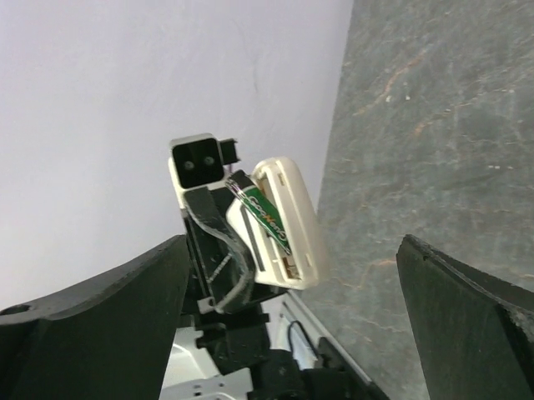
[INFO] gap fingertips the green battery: 2.4 cm
